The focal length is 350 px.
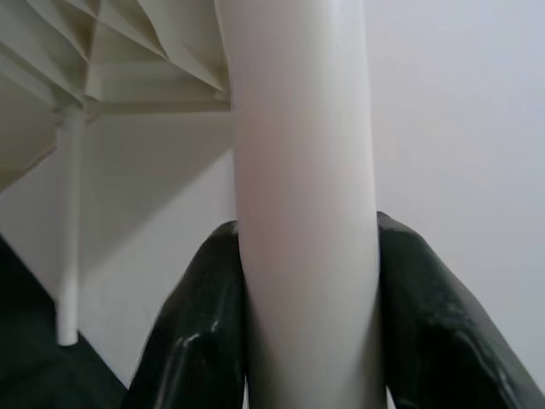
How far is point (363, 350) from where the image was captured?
0.062 m

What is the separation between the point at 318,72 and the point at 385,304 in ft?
0.147

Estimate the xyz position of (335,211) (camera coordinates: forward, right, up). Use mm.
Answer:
(60, 12, -2)

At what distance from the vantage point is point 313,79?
6.0cm

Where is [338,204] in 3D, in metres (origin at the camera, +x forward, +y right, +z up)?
(0.061, 0.012, -0.001)

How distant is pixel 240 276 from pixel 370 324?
2.6cm

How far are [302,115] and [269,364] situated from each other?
46 millimetres

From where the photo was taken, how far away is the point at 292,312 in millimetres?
61

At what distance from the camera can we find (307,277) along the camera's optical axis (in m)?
0.061

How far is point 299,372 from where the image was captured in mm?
61

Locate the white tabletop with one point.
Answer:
[111,60]

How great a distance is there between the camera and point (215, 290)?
0.060m

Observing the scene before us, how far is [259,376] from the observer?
0.215 ft

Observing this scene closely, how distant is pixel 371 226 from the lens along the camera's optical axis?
0.065 metres
